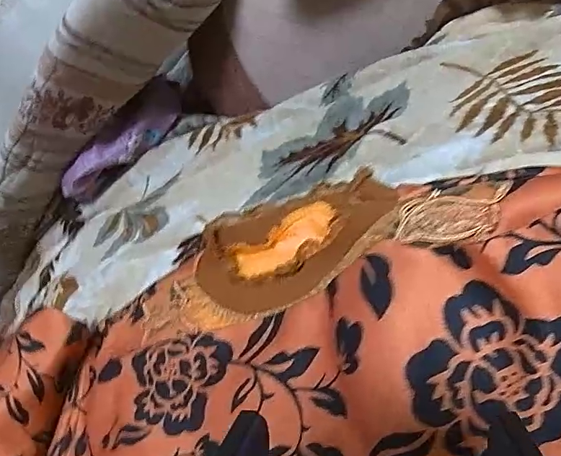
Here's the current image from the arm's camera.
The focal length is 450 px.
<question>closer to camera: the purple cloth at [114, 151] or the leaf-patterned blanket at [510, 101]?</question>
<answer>the leaf-patterned blanket</answer>
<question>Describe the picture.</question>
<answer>Orange fabric with dark flowers lies in front of a cream leaf-print cloth, with a brown and bright orange patch between them, a purple cloth and a striped, rolled-looking item behind.</answer>
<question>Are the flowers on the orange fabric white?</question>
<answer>No, they're black or very dark.</answer>
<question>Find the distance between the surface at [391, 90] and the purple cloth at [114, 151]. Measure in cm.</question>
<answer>roughly 38.0 centimetres</answer>
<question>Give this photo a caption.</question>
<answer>Patterned fabrics in orange and cream, seen up close.</answer>
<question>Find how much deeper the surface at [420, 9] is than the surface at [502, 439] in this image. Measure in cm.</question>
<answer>roughly 33.6 centimetres</answer>
